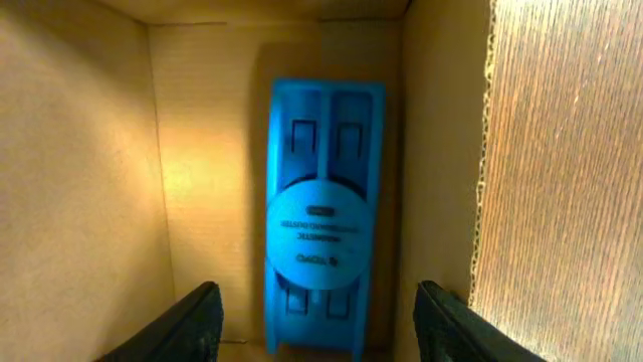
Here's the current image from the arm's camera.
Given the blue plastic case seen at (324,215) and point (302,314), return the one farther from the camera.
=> Point (302,314)
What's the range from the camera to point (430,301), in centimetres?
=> 8.3 centimetres
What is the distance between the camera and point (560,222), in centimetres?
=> 17.3 centimetres
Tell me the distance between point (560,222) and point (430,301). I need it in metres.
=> 0.134 metres
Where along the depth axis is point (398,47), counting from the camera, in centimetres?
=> 16.0 centimetres
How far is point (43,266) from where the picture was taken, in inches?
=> 4.4 inches
